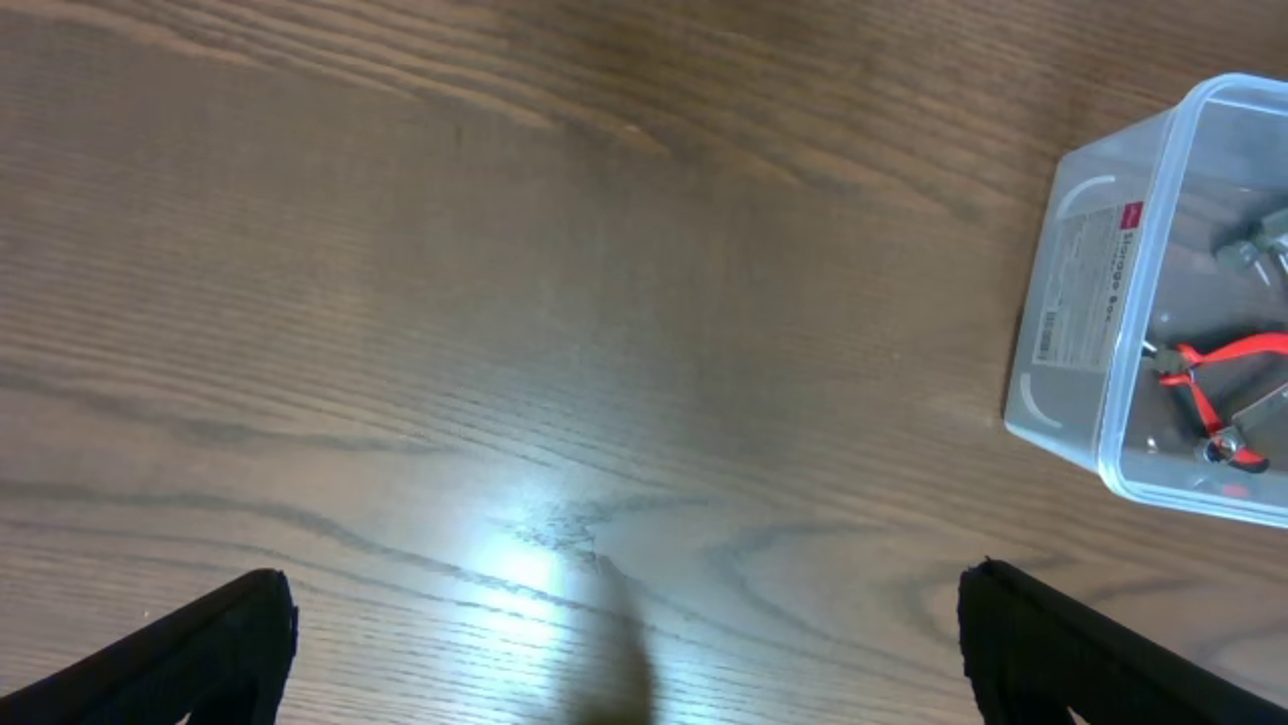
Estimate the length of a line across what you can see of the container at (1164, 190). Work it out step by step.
Actual size ≈ 17.3 cm
Edge pixels: (1147, 121), (1147, 502)
Apparent size = 502 − 121 = 381 px
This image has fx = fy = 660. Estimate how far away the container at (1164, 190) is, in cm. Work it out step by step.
Distance = focal length × actual size / apparent size = 660 × 17.3 / 381 = 30.0 cm
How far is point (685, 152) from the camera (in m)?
0.359
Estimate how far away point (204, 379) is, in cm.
35.4
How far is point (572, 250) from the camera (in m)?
0.360
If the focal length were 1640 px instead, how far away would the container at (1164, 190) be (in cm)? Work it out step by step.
Distance = focal length × actual size / apparent size = 1640 × 17.3 / 381 = 74.5 cm
